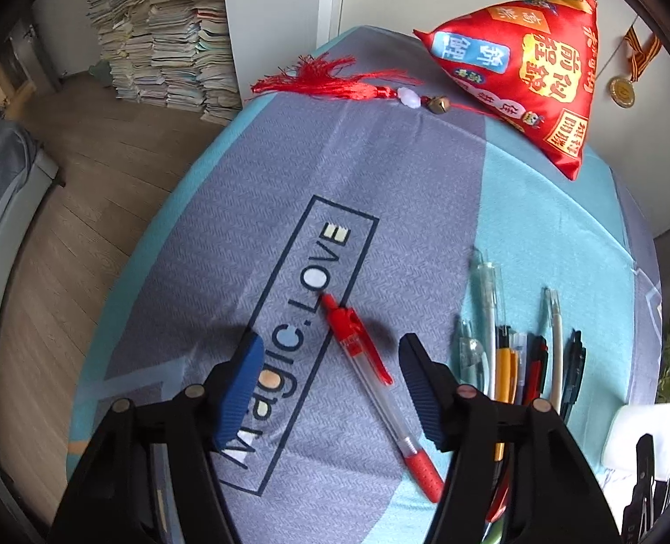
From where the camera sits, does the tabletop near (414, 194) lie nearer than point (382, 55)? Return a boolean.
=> True
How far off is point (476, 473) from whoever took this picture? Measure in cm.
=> 4.1 cm
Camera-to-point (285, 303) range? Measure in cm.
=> 12.7 cm
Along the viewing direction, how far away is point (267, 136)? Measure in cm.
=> 15.7 cm
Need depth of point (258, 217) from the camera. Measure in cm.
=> 13.9 cm
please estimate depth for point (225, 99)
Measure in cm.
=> 71.6 cm
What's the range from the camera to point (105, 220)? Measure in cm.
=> 66.7 cm
